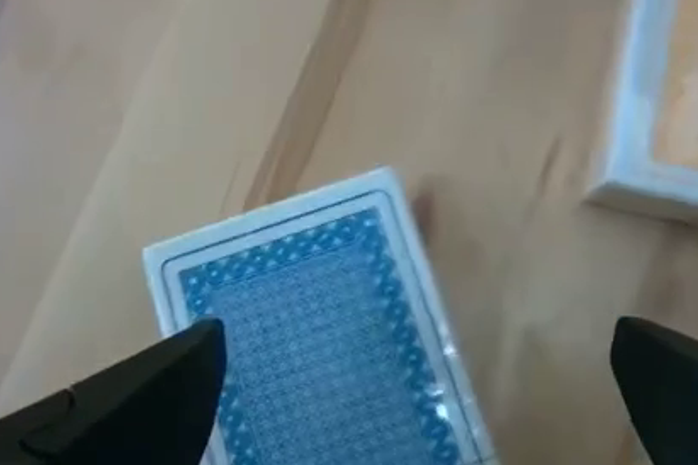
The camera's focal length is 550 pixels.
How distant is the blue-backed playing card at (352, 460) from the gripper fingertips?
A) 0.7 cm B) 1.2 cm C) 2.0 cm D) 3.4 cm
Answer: D)
